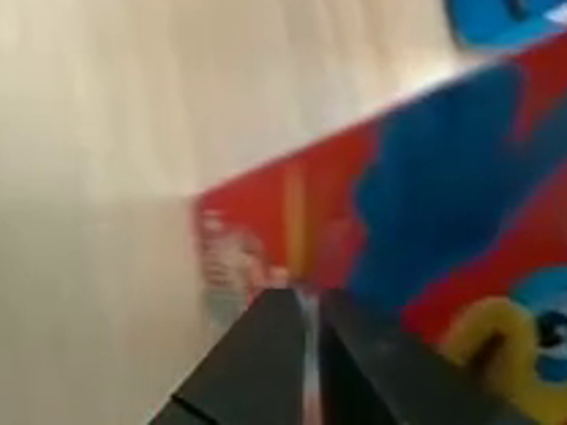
What's the camera's distance to the shelf near [88, 4]? Use a full sentence.
Answer:
The distance from the camera to the shelf near [88, 4] comes out to 14.1 cm.
From the shelf near [88, 4], how far is the spot at pixel [102, 129]? Use a full sentence.
Answer:
Taking depth into account, the shelf near [88, 4] and the spot at pixel [102, 129] are 2.1 cm apart.
Need depth of the spot at pixel [519, 265] from the camera. Use a full sentence.
Answer:
In this image, the depth of the spot at pixel [519, 265] is roughly 9.5 cm.
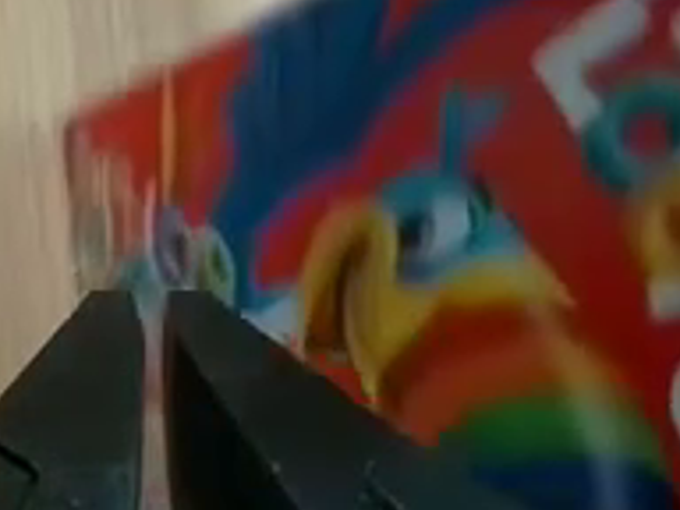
What's the camera's distance to the spot at pixel [104, 306]? Use a full sentence.
Answer:
The distance from the camera to the spot at pixel [104, 306] comes out to 10.1 cm.
From the spot at pixel [600, 129], how far is the spot at pixel [8, 313]? Use a full sentence.
Answer:
Taking depth into account, the spot at pixel [600, 129] and the spot at pixel [8, 313] are 8.4 cm apart.
Need depth of the spot at pixel [600, 129] from the camera. Use a full sentence.
Answer:
In this image, the depth of the spot at pixel [600, 129] is roughly 11.4 cm.
